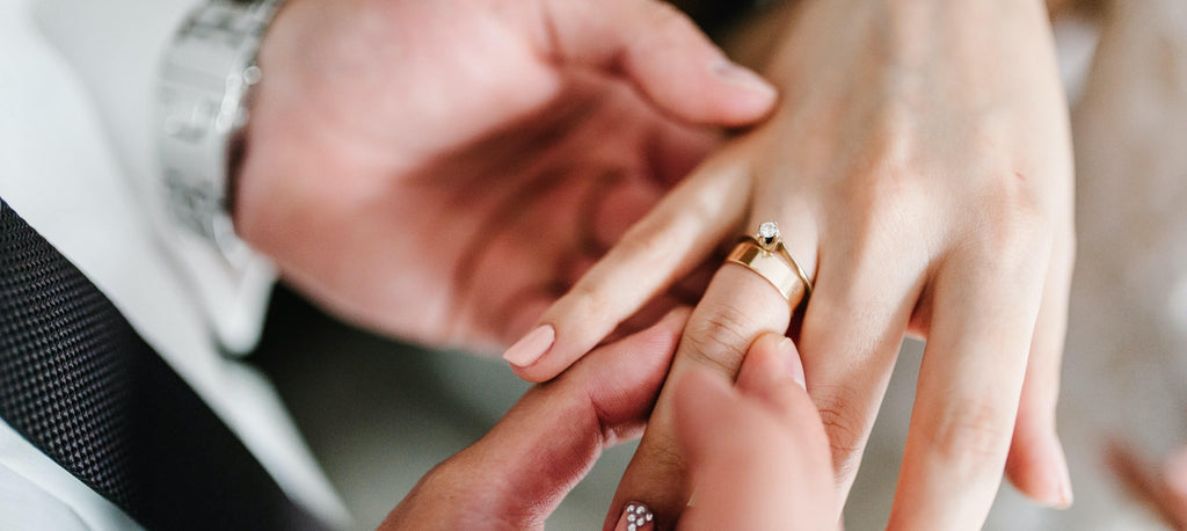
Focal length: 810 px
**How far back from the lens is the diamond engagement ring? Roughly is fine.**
0.17 metres

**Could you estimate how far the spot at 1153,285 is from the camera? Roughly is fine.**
0.19 metres

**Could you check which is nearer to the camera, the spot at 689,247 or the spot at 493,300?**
The spot at 689,247

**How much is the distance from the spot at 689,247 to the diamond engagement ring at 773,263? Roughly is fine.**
0.02 metres

